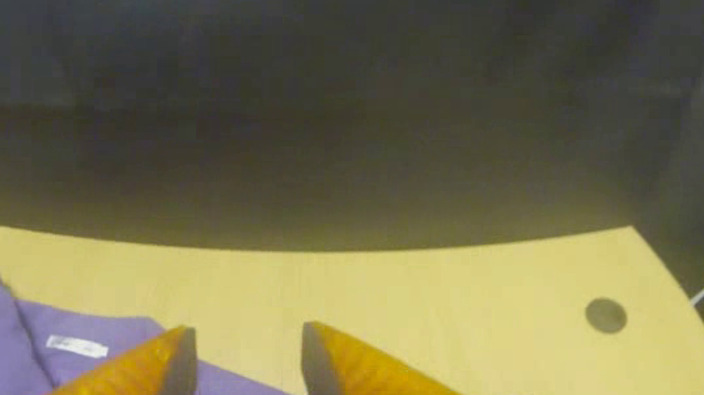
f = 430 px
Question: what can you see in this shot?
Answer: a pale wooden table, some purple fabric with a white label, a dark round spot, a dark backdrop and two orange gripper fingers.

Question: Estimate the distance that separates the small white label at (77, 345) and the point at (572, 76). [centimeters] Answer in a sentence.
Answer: My estimate is 47.8 cm.

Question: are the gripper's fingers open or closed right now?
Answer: they're open, with a gap between the two tips.

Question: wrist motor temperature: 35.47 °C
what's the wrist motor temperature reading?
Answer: 35.47 °C

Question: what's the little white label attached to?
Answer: it's on the purple fabric

